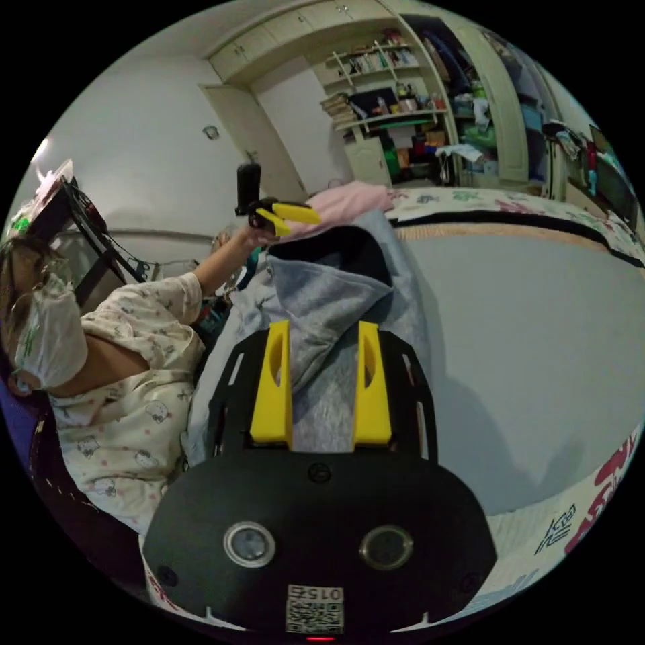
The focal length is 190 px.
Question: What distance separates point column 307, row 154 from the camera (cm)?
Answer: About 271.2 cm from the camera.

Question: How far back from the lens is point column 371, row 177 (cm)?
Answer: Roughly 239.8 cm.

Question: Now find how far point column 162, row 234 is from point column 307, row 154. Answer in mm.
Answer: That's roughly 2980 mm.

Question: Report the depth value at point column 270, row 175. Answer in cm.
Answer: Maybe 249.6 cm.

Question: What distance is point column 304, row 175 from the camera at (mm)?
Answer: It's 3103 mm away.

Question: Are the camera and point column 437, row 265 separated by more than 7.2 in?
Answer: Yes

